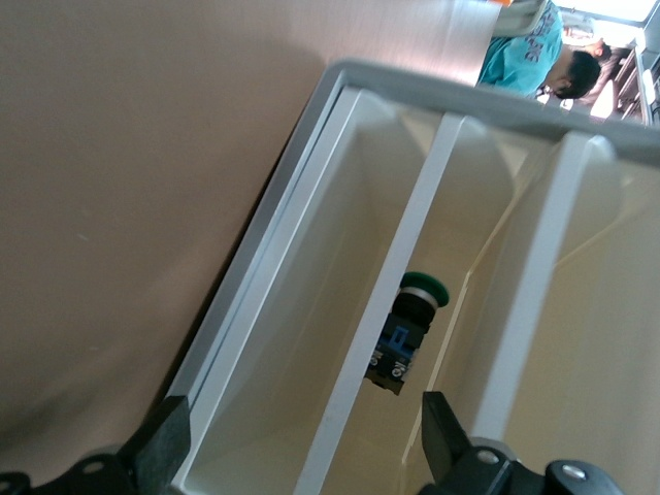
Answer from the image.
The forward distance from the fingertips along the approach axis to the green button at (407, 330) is one hundred four millimetres.
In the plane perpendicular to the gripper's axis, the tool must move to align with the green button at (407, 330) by sixty millimetres to the right and one millimetre up.
